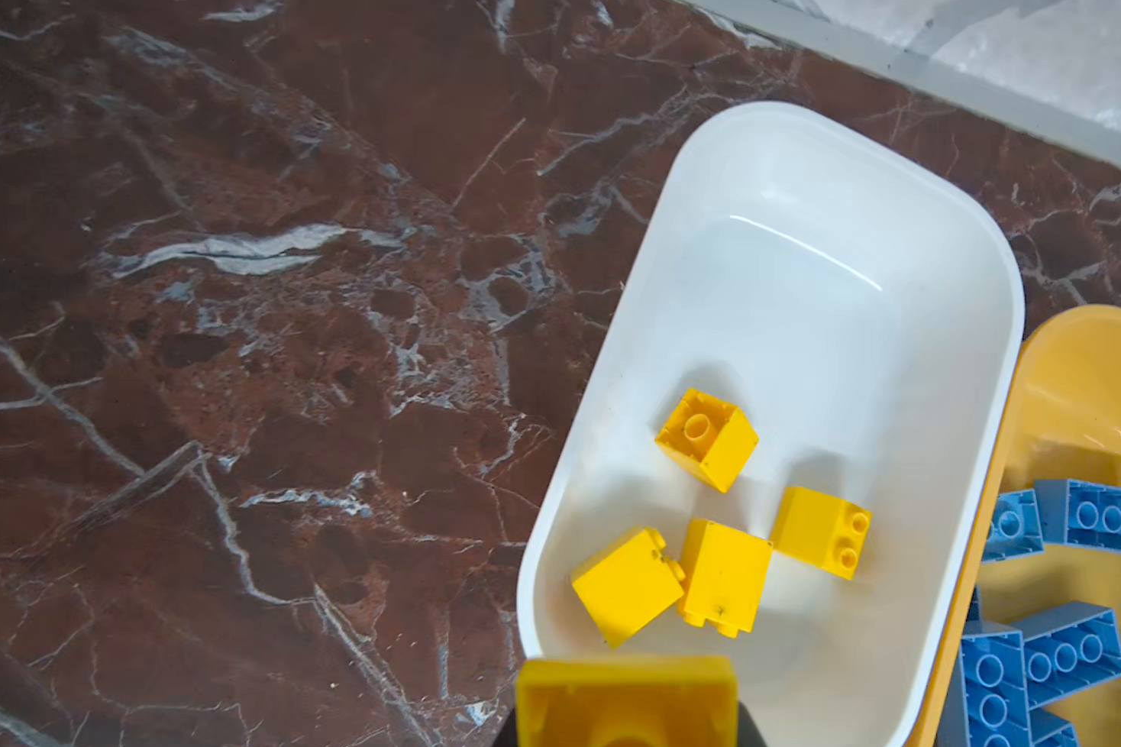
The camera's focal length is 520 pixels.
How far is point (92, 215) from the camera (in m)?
0.232
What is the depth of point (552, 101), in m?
0.266
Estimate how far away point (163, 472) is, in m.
0.228
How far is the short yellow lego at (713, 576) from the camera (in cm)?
23.1
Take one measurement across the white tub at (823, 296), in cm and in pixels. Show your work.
Real span ≈ 16.3 cm
Edge pixels: (591, 375), (971, 520)
Span in pixels = sqrt((971 - 591)^2 + (520 - 375)^2) = 407 px
